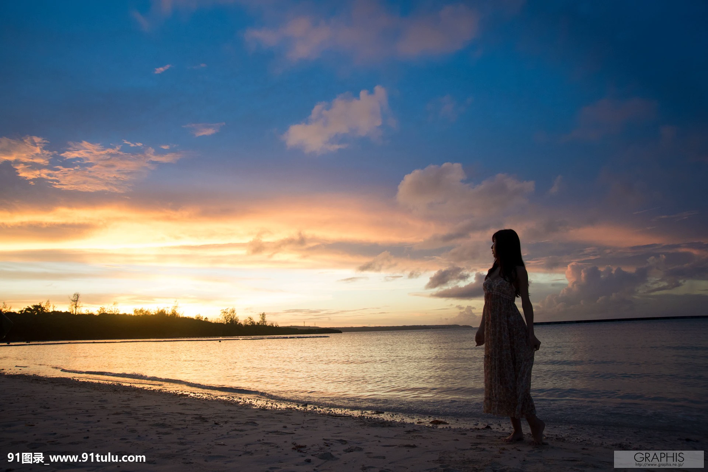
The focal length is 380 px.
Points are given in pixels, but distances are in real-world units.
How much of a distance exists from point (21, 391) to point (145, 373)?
10924 millimetres

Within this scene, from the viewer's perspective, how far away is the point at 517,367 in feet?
16.8

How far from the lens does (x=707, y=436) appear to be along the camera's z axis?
24.8 feet

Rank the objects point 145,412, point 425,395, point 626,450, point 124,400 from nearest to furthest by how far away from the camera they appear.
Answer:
point 626,450 < point 145,412 < point 124,400 < point 425,395

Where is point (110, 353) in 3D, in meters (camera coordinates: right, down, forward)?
(-28.84, 13.90, 44.75)

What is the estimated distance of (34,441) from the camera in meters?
5.27

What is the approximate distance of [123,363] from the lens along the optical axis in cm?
3017

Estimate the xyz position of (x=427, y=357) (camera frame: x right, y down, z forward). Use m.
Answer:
(6.49, 10.78, 33.53)

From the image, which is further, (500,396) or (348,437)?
(348,437)

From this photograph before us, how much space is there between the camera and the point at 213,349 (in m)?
60.7

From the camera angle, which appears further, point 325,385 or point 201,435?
point 325,385

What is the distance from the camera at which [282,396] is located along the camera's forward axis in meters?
13.8

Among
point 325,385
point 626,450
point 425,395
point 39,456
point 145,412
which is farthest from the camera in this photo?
point 325,385

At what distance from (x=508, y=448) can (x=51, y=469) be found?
18.6ft

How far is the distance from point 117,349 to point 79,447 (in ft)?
197

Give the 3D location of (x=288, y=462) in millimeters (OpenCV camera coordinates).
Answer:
(-806, 2810, 4680)

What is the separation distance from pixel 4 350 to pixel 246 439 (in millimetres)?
64790

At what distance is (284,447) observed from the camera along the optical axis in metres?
5.42

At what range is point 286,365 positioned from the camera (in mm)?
28688

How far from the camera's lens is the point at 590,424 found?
8680mm

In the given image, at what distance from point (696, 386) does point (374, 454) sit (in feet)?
51.3

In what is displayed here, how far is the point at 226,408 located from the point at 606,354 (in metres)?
32.3

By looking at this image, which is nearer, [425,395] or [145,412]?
[145,412]
